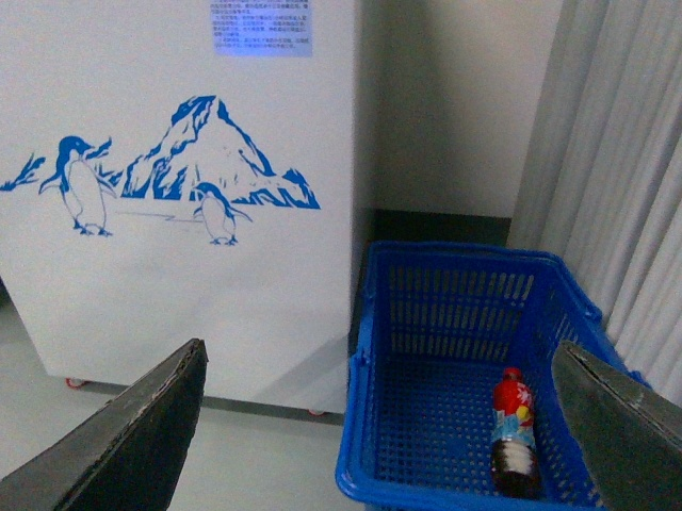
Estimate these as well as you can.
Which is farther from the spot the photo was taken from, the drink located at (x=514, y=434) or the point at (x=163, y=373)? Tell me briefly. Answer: The drink located at (x=514, y=434) sits farther back.
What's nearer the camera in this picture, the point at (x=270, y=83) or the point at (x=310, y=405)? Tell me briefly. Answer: Looks like the point at (x=270, y=83).
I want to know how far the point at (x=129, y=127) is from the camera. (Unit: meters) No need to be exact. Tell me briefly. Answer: Maybe 0.49 metres.
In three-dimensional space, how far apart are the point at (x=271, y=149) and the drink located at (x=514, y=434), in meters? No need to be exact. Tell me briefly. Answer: roughly 0.54 metres
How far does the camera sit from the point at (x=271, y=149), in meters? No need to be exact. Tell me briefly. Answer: 0.49 metres.
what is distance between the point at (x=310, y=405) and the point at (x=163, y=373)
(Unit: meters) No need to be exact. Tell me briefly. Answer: Straight line: 0.67 metres.
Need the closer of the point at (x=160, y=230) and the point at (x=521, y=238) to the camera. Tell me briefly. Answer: It's the point at (x=160, y=230).
